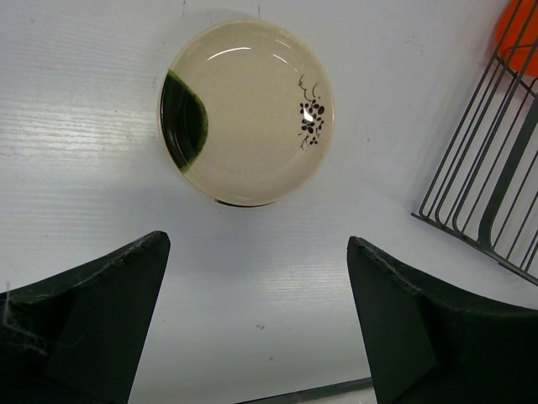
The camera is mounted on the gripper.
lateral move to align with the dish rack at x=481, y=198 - Right by 26.3 centimeters.
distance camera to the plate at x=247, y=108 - 28.7 centimeters.
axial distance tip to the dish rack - 17.8 centimeters.
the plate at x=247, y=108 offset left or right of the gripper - Left by 1.5 centimeters.
